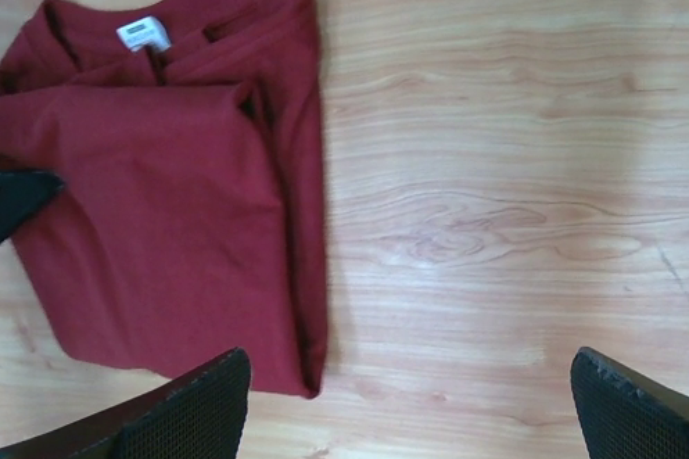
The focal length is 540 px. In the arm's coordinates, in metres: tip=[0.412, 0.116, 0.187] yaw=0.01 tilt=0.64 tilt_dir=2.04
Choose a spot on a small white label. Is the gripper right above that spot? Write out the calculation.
Small white label: pixel (142, 33)
Where the gripper would land: (509, 241)
Gap right in the image ≈ -0.219 m
Gap up in the image ≈ 0.117 m
Image right, in the arm's axes = (cos(yaw), sin(yaw)) = (cos(0.01), sin(0.01)) = (1.000, 0.010)
Image up, in the arm's axes = (-sin(yaw), cos(yaw)) = (-0.010, 1.000)
Move = gap right · image right + gap up · image up = -0.219 · (1.000, 0.010) + 0.117 · (-0.010, 1.000) = (-0.220, 0.115) m
Goal = tip + move = (0.412, 0.116) + (-0.220, 0.115) = (0.192, 0.231) m
Distance to move = √((-0.220)² + 0.115²) = 0.248 m
Lined up (within 0.02 m)? 0.248 ≥ 0.02, so no
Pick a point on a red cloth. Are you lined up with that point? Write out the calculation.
Red cloth: pixel (176, 255)
Where the gripper would land: (509, 241)
Gap right in the image ≈ -0.207 m
Gap up in the image ≈ -0.015 m
Image right, in the arm's axes = (cos(yaw), sin(yaw)) = (cos(0.01), sin(0.01)) = (1.000, 0.010)
Image up, in the arm's axes = (-sin(yaw), cos(yaw)) = (-0.010, 1.000)
Move = gap right · image right + gap up · image up = -0.207 · (1.000, 0.010) + (-0.015) · (-0.010, 1.000) = (-0.207, -0.017) m
Goal = tip + move = (0.412, 0.116) + (-0.207, -0.017) = (0.205, 0.099) m
Distance to move = √((-0.207)² + (-0.017)²) = 0.208 m
Lined up (within 0.02 m)? 0.208 ≥ 0.02, so no
